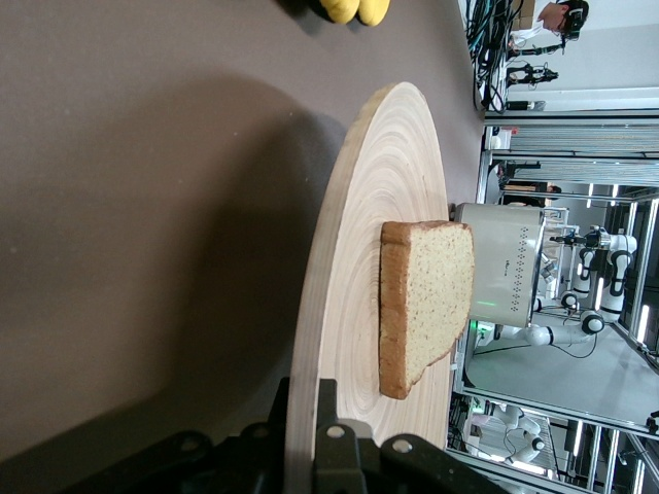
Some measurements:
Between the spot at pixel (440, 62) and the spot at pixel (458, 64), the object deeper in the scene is the spot at pixel (458, 64).
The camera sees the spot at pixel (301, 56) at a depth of 215 millimetres.
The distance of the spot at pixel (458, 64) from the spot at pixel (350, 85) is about 531 millimetres.
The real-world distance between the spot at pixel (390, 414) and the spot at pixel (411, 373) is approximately 33 millimetres.
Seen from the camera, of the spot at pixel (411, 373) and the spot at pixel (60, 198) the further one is the spot at pixel (411, 373).
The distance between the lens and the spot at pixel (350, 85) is 281 millimetres.
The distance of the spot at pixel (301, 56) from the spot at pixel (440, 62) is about 422 millimetres.
